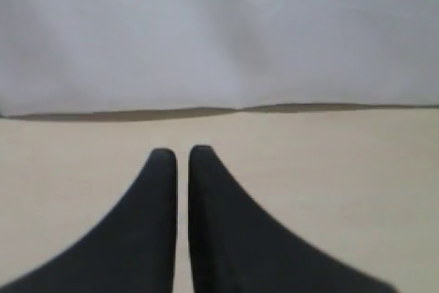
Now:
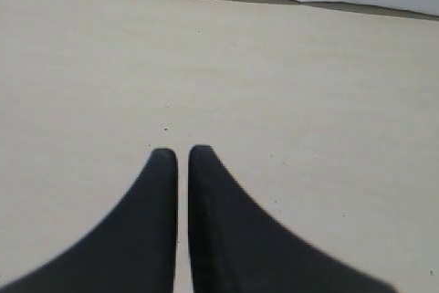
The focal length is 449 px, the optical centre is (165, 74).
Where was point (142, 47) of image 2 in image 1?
[96, 197]
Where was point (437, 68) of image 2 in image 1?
[367, 168]
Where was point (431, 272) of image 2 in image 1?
out of view
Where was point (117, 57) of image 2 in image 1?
[73, 217]
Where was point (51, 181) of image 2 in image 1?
out of view
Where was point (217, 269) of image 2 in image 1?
on the gripper
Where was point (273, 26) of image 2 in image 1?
[217, 144]
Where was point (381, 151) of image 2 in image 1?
hidden
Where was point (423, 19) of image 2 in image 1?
[350, 108]
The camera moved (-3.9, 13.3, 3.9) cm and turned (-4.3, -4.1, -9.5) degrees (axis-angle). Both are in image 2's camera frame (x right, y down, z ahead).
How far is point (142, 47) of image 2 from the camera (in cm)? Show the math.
Match in image 1: (96, 197)
Lens distortion: small
With the camera's turn undone = (96, 197) rotated by (4.3, 4.1, 9.5) degrees = (113, 151)
Parallax in y = 151 - 47 = 104 px
Pixels from centre = 151 - 74 = 77 px
Depth = (focal length × move down - pixels from centre × move ahead) / parallax = (449 × 13.3 - 77 × 3.9) / 104 = (5971.7 - 300.3) / 104 = 5671.4 / 104 = 54.5 cm
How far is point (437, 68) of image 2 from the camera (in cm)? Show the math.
Match in image 1: (367, 168)
Lens distortion: small
With the camera's turn undone = (367, 168) rotated by (4.3, 4.1, 9.5) degrees = (387, 171)
Parallax in y = 171 - 68 = 103 px
Pixels from centre = 171 - 74 = 97 px
Depth = (focal length × move down - pixels from centre × move ahead) / parallax = (449 × 13.3 - 97 × 3.9) / 103 = (5971.7 - 378.3) / 103 = 5593.4 / 103 = 54.3 cm
